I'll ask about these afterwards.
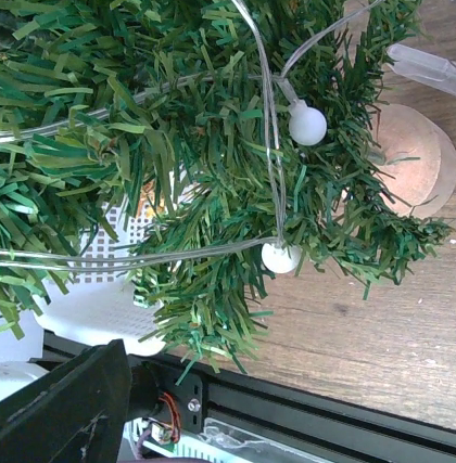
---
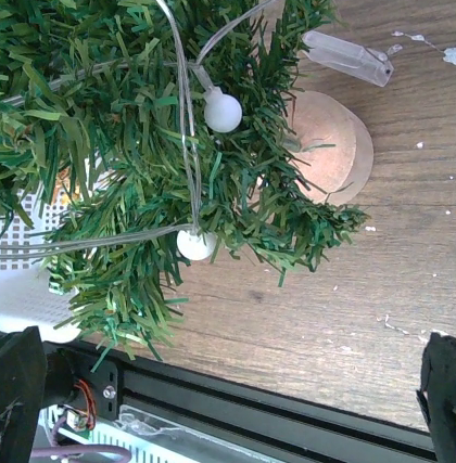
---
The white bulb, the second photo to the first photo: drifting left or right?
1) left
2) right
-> 2) right
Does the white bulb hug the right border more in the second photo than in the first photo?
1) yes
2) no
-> 2) no
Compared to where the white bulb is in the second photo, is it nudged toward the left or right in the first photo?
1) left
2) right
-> 2) right
